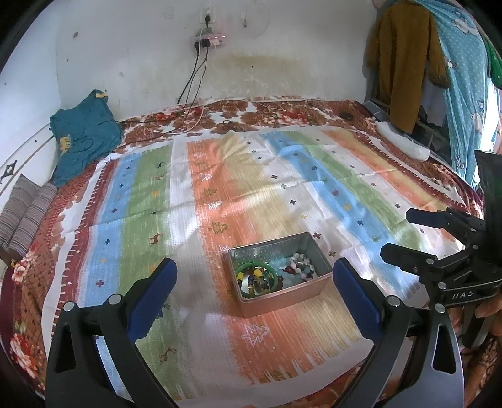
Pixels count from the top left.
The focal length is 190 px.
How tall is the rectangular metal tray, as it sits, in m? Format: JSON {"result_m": 0.058}
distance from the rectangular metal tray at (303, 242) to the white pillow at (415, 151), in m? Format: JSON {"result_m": 0.965}
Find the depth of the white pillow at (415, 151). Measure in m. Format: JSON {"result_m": 0.747}
